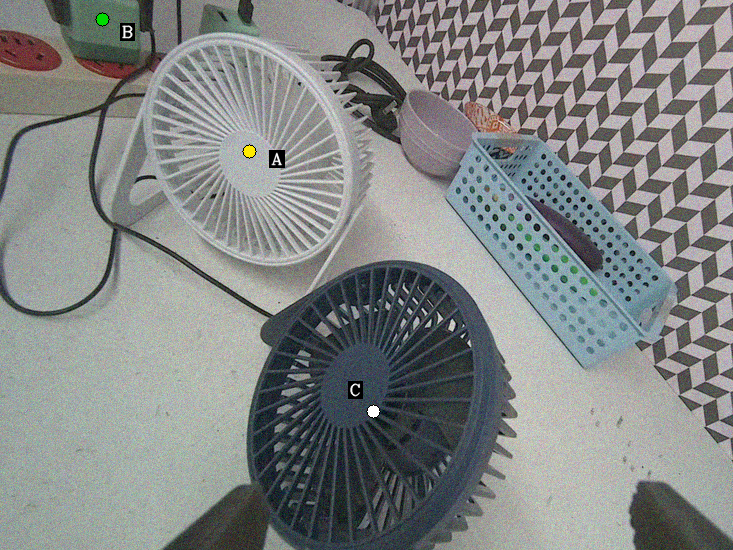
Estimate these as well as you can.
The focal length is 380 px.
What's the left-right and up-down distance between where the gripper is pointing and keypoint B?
235 mm left and 119 mm up
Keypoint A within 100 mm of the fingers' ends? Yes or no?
No
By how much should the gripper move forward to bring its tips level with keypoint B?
258 mm
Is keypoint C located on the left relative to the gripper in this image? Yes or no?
Yes
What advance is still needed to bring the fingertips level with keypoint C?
61 mm
